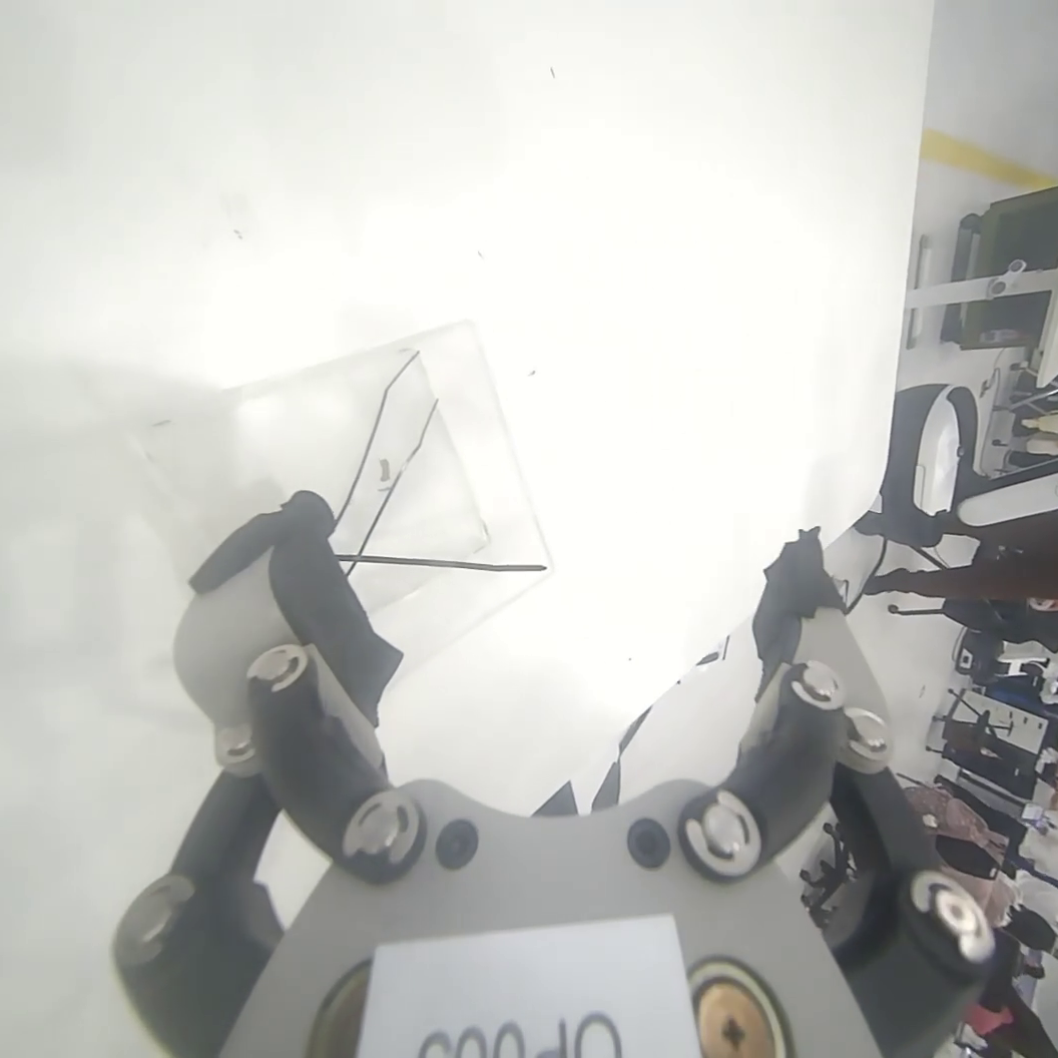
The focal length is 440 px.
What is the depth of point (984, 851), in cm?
278.8
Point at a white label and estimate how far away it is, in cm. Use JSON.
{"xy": [595, 990], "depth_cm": 4.4}
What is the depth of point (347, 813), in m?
0.063
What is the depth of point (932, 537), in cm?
198.5
